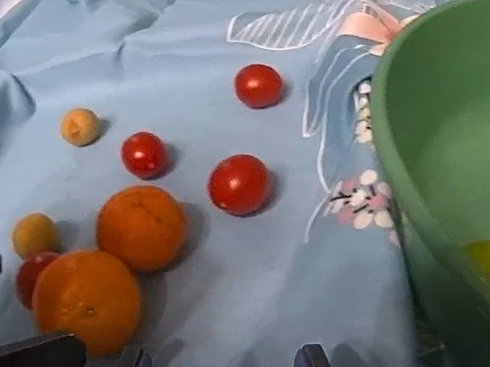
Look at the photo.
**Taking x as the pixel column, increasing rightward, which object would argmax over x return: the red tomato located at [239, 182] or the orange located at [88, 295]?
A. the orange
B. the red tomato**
B

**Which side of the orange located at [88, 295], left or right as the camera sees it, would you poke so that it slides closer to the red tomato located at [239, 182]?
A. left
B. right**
A

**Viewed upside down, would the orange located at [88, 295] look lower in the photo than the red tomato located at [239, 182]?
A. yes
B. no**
B

